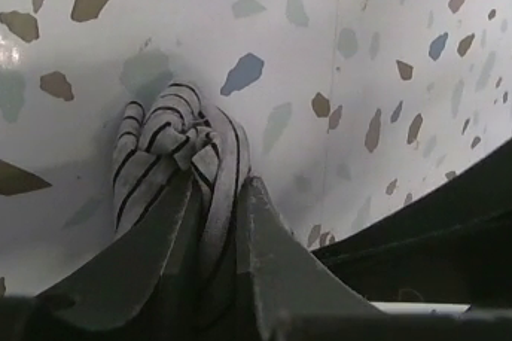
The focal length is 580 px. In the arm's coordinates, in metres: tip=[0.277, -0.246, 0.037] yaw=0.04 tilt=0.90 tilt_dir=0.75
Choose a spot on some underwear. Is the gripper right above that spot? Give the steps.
Underwear: pixel (177, 154)
Going straight down, the gripper lands at: (153, 153)
Gap right in the picture ≈ -0.011 m (as if seen from straight overhead; perspective puts the point's pixel right of the landing spot)
Gap up in the picture ≈ 0.011 m
Picture right, in the arm's axes = (cos(yaw), sin(yaw)) = (cos(0.04), sin(0.04)) = (0.999, 0.040)
Picture up, in the arm's axes = (-sin(yaw), cos(yaw)) = (-0.040, 0.999)
Move = gap right * picture right + gap up * picture up = -0.011 * (0.999, 0.040) + 0.011 * (-0.040, 0.999) = (-0.011, 0.011) m
New position = tip + move = (0.277, -0.246) + (-0.011, 0.011) = (0.266, -0.235) m
Distance to move = sqrt((-0.011)^2 + 0.011^2) = 0.016 m
Lined up (within 0.02 m)? 0.016 < 0.02, so yes
